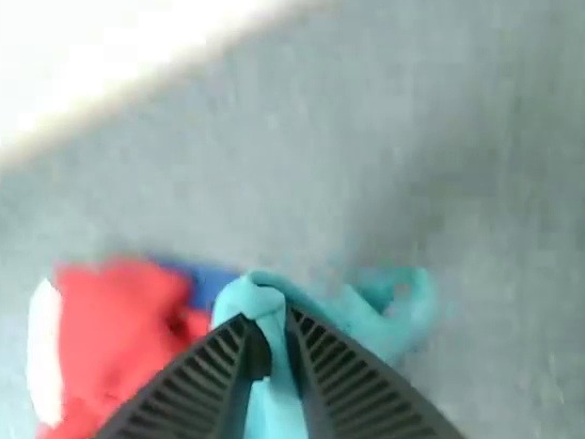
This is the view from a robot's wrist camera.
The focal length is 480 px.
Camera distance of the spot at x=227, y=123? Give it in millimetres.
400 mm.
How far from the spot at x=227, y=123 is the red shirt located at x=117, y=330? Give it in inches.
7.2 in.
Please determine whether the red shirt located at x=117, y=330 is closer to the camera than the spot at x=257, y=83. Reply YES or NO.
YES.
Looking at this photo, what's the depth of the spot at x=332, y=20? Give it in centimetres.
37.7 cm.
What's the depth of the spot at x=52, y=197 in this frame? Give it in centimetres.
46.5 cm.
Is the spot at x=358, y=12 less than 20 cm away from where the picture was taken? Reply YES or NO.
NO.
